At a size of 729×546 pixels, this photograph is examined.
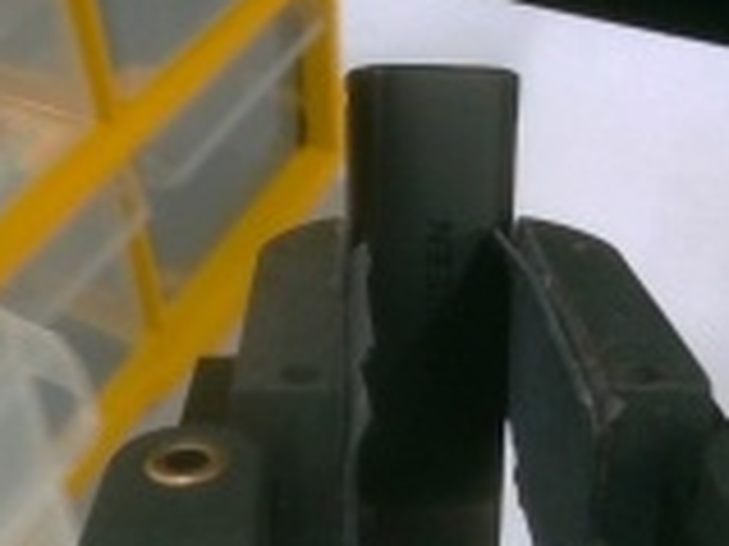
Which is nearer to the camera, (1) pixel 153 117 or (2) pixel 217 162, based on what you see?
(1) pixel 153 117

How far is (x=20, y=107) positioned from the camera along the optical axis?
0.258 meters

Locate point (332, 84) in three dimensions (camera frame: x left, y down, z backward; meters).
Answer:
(0.014, -0.079, -0.417)

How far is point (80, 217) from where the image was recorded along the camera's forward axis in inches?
11.45

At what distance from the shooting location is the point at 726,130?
489 millimetres

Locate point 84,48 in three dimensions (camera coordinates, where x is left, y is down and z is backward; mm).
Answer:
(78, -63, -273)

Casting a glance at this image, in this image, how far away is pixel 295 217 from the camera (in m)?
0.421

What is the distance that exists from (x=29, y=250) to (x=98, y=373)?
8.0 cm

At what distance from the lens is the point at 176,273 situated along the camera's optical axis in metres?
0.370

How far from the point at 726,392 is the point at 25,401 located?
30.6 cm

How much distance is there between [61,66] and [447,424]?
0.208m

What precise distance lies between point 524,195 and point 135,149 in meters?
0.210

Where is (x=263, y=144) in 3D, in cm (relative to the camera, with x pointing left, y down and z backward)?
(4.1, -5.2, -40.4)

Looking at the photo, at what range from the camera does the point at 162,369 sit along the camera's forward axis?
14.05 inches

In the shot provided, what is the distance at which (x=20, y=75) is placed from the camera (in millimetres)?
253

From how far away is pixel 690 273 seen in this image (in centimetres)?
42.4

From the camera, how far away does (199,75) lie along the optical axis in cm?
32.8

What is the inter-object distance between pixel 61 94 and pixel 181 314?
11.9cm

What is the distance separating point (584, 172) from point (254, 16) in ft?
0.623
